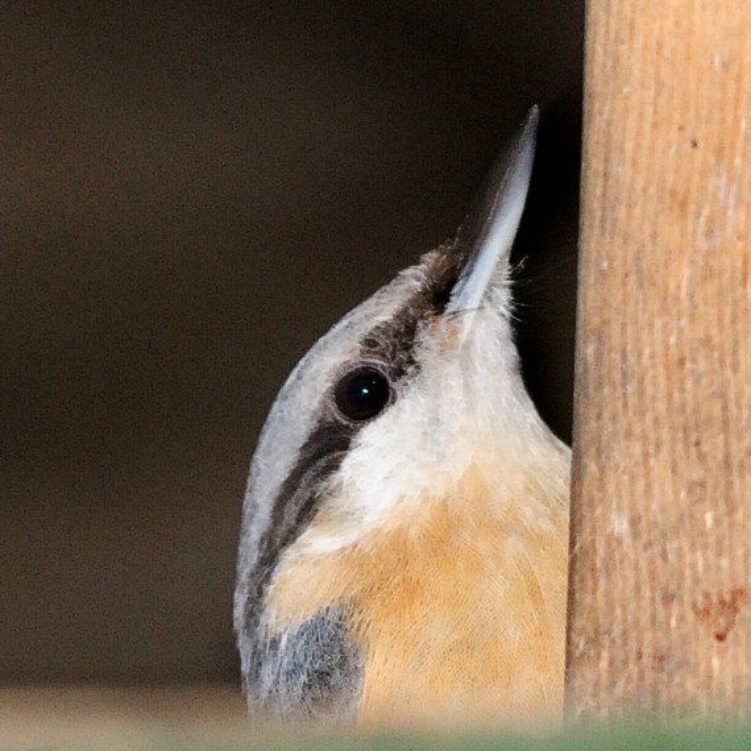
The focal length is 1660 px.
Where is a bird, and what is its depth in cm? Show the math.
Position in the image: (414, 507)
Opposite edges: (372, 723), (535, 107)
Size in the image = √((535 − 372)² + (723 − 107)²) = 637 px
Real size ≈ 6.1 cm
Depth = focal length × real size / size in the image = 1660 × 6.1 / 637 = 15.9 cm
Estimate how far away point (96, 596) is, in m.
0.193
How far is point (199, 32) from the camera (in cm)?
17.3
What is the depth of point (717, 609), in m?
0.107
